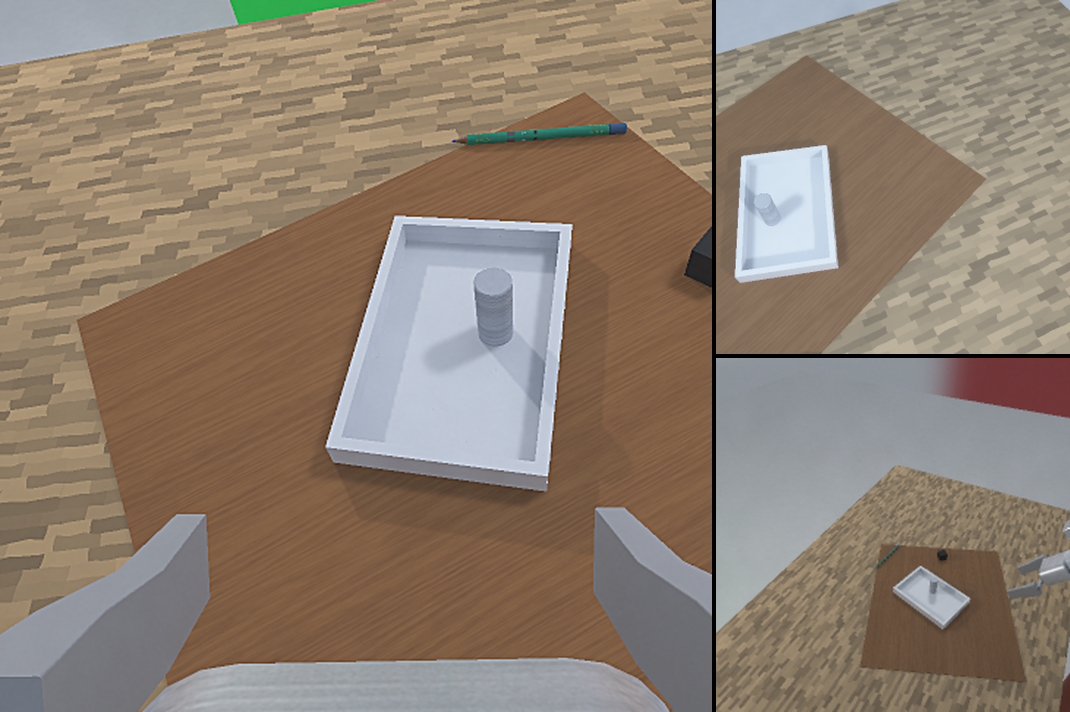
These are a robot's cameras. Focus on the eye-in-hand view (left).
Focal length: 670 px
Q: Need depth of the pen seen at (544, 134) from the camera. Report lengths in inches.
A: 21.2 inches
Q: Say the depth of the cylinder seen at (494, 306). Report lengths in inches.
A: 15.8 inches
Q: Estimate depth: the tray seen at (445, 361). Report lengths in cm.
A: 43.9 centimetres
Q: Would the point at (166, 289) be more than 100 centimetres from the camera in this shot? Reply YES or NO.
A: NO
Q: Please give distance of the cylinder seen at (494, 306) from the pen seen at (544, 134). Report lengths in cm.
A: 21.6 centimetres
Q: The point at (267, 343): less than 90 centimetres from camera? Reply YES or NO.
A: YES
